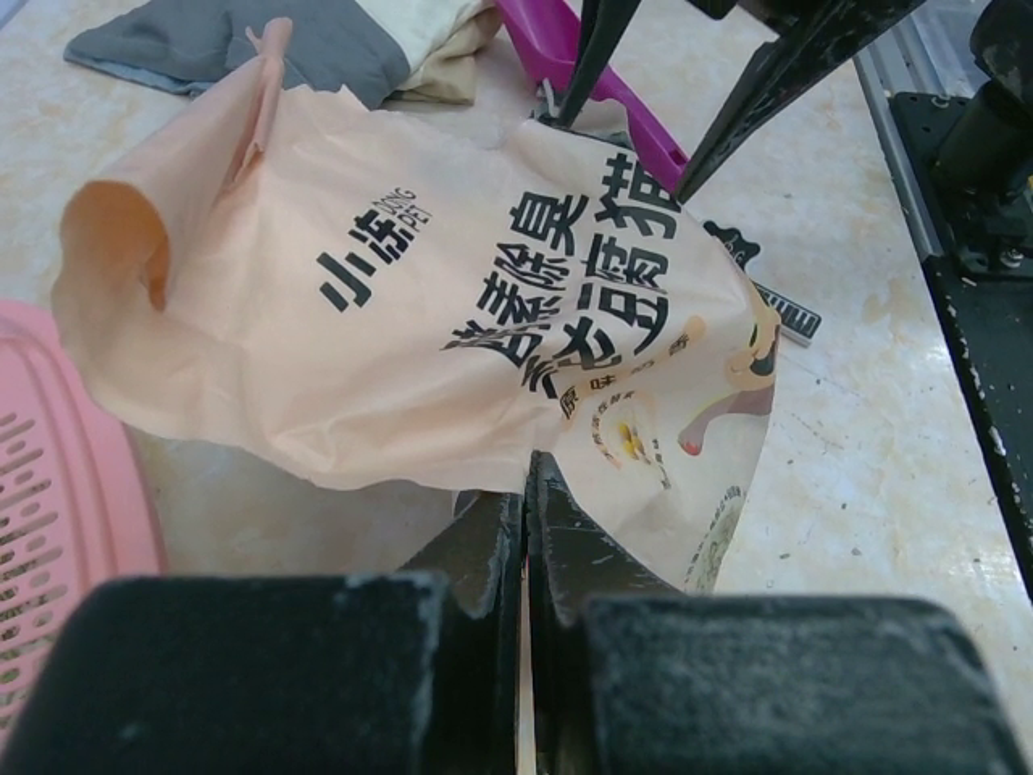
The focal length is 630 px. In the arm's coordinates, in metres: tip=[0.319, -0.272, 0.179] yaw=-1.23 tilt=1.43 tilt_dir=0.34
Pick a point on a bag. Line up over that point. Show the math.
Bag: pixel (342, 291)
Spot straight below the gripper: (530, 623)
Error right in the image: about -0.040 m
Error up in the image: about 0.026 m
Image right, in the arm's axes = (cos(yaw), sin(yaw)) = (cos(-1.23), sin(-1.23)) = (0.334, -0.942)
Image up, in the arm's axes = (-sin(yaw), cos(yaw)) = (0.942, 0.334)
Move = error right * image right + error up * image up = -0.040 * (0.334, -0.942) + 0.026 * (0.942, 0.334) = (0.011, 0.046) m
Goal = tip + move = (0.319, -0.272) + (0.011, 0.046) = (0.330, -0.226) m
Distance to move = sqrt(0.011^2 + 0.046^2) = 0.047 m
Already lined up (within 0.02 m)? 0.047 >= 0.02, so no
